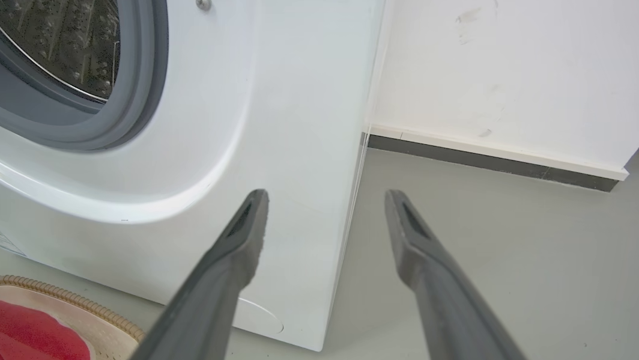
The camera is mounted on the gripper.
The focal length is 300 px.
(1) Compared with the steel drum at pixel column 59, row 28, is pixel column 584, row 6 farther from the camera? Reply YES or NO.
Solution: YES.
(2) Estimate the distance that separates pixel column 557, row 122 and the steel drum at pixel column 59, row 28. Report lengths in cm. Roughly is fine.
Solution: Roughly 105 cm.
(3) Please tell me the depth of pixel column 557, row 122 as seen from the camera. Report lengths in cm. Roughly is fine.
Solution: Roughly 71 cm.
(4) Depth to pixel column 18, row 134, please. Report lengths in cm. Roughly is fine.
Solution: Roughly 31 cm.
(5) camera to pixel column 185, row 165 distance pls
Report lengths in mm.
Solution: Roughly 265 mm.
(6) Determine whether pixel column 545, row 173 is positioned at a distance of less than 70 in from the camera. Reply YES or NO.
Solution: YES.
